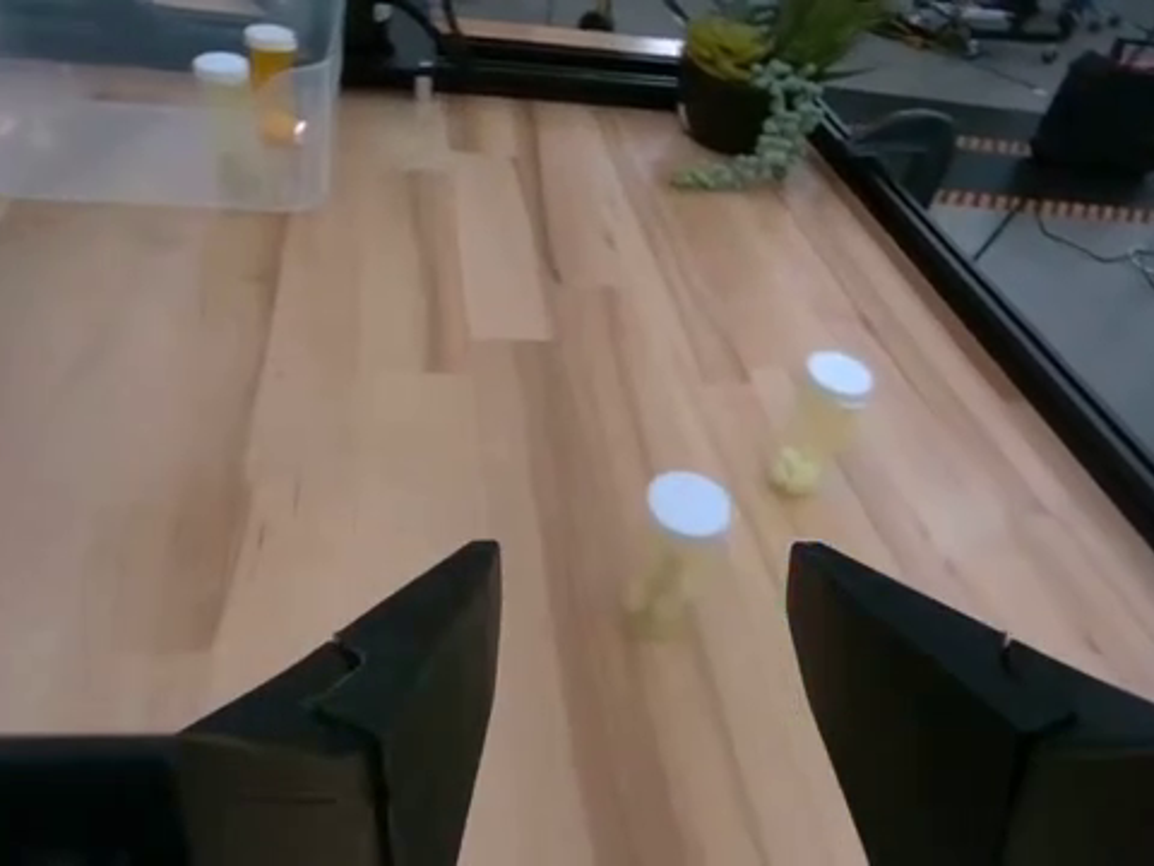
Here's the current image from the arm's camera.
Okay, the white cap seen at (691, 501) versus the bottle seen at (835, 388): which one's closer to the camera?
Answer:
Between the white cap seen at (691, 501) and the bottle seen at (835, 388), the one that comes first in depth is the white cap.
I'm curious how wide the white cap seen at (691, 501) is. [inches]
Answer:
The width across the white cap seen at (691, 501) works out to 1.0 in.
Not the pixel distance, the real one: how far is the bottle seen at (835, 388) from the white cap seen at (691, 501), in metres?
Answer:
distance from the bottle seen at (835, 388) to the white cap seen at (691, 501) is roughly 0.092 m
